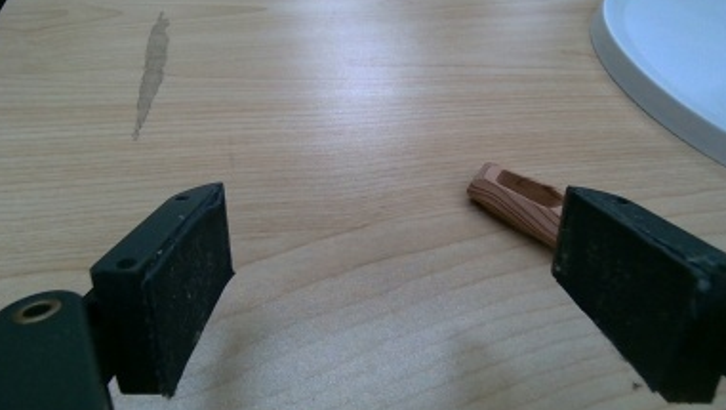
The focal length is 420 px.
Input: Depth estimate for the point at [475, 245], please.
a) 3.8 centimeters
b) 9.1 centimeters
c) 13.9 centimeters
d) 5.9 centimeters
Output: c) 13.9 centimeters
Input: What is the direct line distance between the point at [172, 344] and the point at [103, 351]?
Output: 1.0 centimeters.
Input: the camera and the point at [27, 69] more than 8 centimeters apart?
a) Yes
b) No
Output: a) Yes
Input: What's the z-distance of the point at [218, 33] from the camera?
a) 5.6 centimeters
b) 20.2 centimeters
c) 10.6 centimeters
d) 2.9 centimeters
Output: b) 20.2 centimeters
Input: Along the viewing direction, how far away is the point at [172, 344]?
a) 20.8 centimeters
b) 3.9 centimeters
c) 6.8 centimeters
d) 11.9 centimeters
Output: c) 6.8 centimeters
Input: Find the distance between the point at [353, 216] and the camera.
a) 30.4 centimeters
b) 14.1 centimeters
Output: b) 14.1 centimeters
